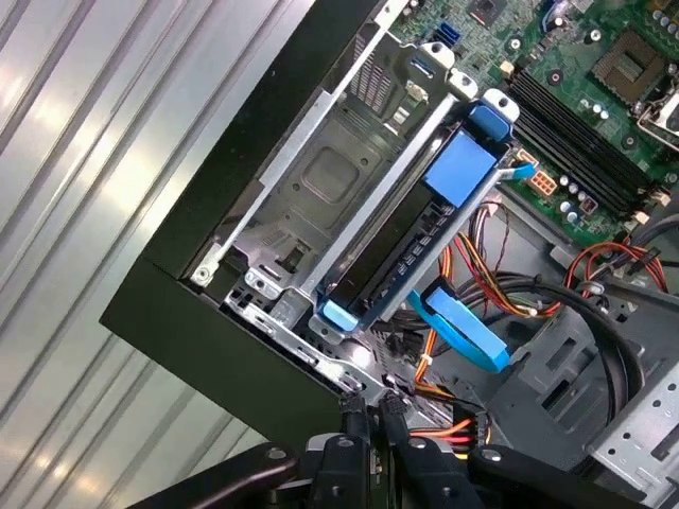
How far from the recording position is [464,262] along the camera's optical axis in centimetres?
29.6

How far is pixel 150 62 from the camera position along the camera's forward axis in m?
0.321

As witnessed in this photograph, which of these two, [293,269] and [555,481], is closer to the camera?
[555,481]

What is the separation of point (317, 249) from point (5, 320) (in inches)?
10.60

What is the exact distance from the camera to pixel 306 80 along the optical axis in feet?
0.523

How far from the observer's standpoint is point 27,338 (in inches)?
13.82

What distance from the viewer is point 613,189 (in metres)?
0.315

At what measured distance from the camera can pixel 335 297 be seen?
0.192 m

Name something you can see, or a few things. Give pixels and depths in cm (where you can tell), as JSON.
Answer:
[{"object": "flat cable", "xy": [467, 334]}, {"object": "disk", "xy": [408, 249], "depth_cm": 18.9}, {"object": "computer case", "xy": [203, 308], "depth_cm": 17.3}]

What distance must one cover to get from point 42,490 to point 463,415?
394 mm

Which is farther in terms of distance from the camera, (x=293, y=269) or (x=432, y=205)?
(x=293, y=269)

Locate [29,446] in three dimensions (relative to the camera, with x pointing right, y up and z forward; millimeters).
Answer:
(-272, -164, 364)

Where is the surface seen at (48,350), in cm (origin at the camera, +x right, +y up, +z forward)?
(-24.8, -7.7, 35.3)

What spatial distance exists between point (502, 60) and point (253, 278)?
0.826ft

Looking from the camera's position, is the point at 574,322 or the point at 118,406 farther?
the point at 118,406

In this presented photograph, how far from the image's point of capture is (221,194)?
16.5cm

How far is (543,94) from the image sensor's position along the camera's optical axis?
0.999 ft

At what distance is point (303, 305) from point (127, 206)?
220 mm
